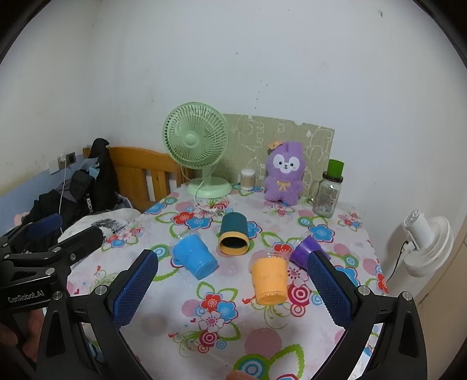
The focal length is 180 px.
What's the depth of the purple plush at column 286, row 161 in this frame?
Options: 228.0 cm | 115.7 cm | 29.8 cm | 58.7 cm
58.7 cm
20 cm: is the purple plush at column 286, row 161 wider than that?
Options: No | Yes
No
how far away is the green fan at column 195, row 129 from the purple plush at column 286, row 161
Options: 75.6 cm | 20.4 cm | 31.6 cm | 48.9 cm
31.6 cm
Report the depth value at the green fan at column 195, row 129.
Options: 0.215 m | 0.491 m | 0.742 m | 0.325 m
0.491 m
